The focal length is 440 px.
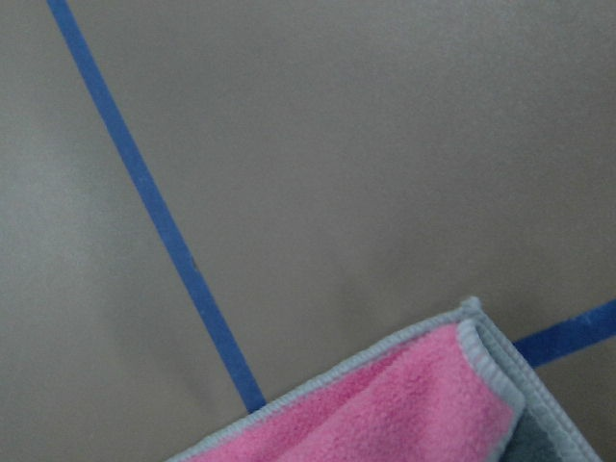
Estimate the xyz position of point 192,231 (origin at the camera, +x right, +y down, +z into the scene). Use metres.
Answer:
(-0.050, 0.001, 0.192)

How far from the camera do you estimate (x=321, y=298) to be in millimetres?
172

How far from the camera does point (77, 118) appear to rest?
0.700ft

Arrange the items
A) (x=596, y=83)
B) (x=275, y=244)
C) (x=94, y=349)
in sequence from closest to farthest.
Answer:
(x=596, y=83), (x=275, y=244), (x=94, y=349)

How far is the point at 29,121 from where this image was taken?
22.5 centimetres

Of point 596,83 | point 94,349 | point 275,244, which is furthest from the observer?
point 94,349

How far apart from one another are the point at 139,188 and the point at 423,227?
0.418 feet

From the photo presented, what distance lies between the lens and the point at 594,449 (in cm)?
14.1

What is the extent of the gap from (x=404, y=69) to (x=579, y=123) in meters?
0.059

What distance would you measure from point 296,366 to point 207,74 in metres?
0.126

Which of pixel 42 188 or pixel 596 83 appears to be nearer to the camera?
pixel 596 83

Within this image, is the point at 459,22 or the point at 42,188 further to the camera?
the point at 42,188

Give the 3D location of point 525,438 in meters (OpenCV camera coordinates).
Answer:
(0.070, 0.067, 0.142)

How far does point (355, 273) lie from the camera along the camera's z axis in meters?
0.167

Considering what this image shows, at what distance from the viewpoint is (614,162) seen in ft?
0.446

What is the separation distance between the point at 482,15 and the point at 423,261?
0.085 metres

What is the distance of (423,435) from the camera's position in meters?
0.158

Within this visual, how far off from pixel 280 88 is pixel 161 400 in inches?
5.82

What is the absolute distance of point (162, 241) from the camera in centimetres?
19.9

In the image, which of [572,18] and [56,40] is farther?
[56,40]

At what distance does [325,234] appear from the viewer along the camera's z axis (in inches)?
6.72

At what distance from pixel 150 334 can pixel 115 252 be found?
42 millimetres

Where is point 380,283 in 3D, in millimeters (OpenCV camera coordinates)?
(27, 20, 164)
